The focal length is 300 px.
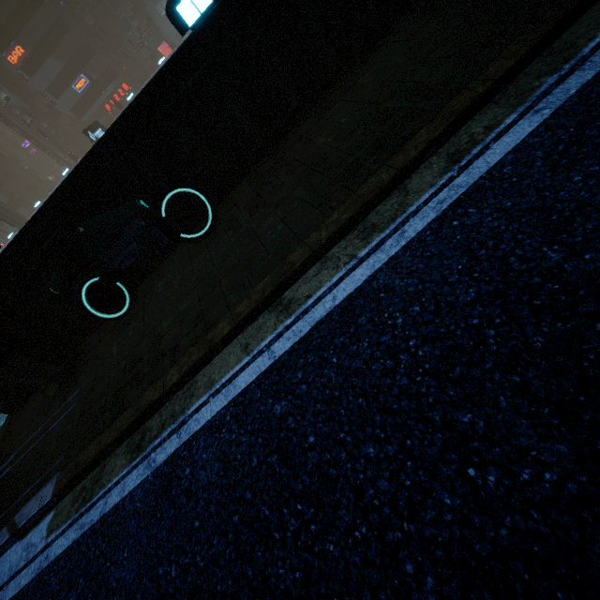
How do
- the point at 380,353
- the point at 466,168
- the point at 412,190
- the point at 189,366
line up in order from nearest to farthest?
1. the point at 380,353
2. the point at 466,168
3. the point at 412,190
4. the point at 189,366

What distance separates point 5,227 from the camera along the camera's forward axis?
47562 millimetres

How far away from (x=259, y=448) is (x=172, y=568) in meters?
1.13

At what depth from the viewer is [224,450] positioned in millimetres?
2686

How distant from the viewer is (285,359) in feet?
9.22

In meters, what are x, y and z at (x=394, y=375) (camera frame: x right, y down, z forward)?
(0.67, 0.53, 2.12)

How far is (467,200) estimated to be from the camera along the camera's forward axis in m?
2.52

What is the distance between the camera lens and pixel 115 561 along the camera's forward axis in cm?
278

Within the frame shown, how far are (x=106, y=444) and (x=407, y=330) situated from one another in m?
4.00

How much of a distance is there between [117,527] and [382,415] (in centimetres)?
296

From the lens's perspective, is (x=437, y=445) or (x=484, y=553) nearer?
(x=484, y=553)

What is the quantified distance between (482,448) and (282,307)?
2113mm

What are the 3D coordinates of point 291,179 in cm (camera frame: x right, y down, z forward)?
(-14, -186, 464)

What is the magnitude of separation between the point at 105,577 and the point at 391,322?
11.4 ft

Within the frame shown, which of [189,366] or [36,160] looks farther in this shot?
[36,160]

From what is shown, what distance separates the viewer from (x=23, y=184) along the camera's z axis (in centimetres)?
5197

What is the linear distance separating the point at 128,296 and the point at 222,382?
337 cm

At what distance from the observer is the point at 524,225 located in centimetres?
212

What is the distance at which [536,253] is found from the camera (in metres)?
1.98

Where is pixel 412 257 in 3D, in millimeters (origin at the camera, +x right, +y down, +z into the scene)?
(959, -362, 2547)

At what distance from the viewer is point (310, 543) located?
6.21 ft

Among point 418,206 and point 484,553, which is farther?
point 418,206

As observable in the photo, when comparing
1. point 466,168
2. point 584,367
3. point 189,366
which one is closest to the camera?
point 584,367
